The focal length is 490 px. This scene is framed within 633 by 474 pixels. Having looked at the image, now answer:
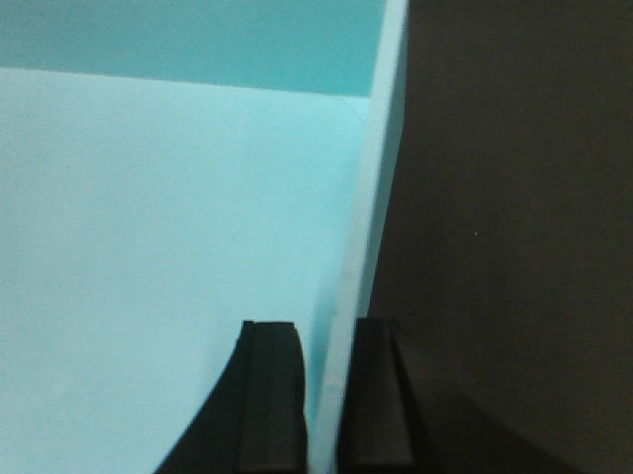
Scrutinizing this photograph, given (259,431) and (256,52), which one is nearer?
(259,431)

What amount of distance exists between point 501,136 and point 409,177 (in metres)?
0.117

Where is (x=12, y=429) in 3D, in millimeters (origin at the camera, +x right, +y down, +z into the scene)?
(-126, 86, 201)

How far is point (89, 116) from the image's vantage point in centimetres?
22.6

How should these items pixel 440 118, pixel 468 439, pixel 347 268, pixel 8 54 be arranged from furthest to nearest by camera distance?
pixel 440 118, pixel 8 54, pixel 347 268, pixel 468 439

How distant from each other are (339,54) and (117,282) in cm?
13.8

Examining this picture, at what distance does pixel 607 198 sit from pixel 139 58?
49.8 centimetres

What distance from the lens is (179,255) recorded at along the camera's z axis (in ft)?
0.689

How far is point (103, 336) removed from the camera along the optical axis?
0.209 m

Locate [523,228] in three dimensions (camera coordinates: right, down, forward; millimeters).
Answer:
(216, 8, 509)

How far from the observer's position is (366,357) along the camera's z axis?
9.8cm

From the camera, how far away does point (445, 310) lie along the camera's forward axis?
0.492m

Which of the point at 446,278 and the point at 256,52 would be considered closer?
the point at 256,52

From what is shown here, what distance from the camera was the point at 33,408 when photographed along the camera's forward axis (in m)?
0.205

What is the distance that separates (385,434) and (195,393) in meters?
0.150

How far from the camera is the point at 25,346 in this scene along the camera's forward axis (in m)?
0.210

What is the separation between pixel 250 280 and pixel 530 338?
348mm

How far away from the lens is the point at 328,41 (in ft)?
0.676

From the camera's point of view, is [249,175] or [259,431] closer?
[259,431]

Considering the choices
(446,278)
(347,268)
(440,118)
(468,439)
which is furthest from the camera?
(440,118)

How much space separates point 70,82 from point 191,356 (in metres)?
0.143

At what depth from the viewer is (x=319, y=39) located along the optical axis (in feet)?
0.672

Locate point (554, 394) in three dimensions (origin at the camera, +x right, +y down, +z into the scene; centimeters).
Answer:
(21.4, 15.7, 44.2)
